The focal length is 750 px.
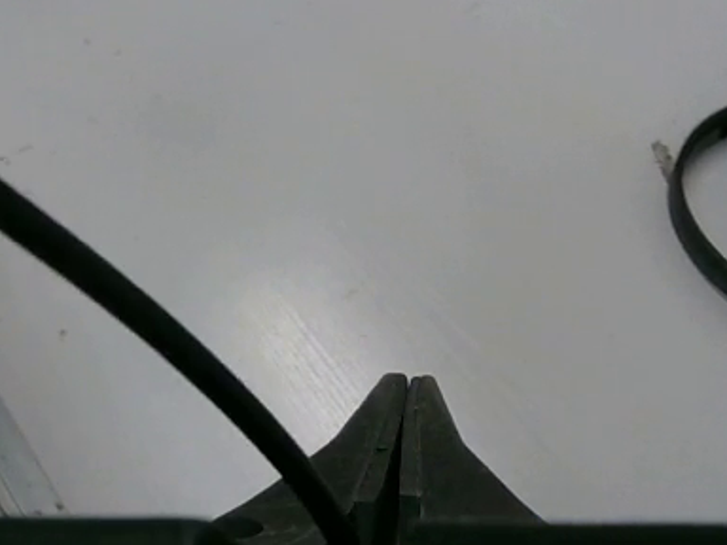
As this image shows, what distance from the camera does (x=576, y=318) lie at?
1.308 feet

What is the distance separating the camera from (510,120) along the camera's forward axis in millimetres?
466

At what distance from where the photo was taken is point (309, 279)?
1.411ft

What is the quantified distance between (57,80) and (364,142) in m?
0.217

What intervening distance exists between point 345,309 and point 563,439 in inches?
5.42

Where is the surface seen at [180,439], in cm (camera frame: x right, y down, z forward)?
(-9.4, 8.8, 39.5)

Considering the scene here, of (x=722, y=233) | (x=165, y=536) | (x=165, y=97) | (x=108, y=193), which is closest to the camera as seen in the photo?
(x=165, y=536)

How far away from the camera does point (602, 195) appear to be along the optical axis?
1.421 ft

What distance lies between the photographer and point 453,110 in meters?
0.475

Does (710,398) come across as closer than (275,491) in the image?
No

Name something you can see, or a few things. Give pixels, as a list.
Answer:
- cable (63,254)

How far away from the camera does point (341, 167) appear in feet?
1.519

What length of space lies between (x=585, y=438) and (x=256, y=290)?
19.9cm

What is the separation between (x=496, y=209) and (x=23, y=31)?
35.9 cm

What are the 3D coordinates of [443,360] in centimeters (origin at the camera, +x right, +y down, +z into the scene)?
(4.4, 4.8, 39.7)

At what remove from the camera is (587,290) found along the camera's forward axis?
15.98 inches

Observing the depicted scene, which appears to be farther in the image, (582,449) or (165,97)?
(165,97)

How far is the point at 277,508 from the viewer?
0.082 meters
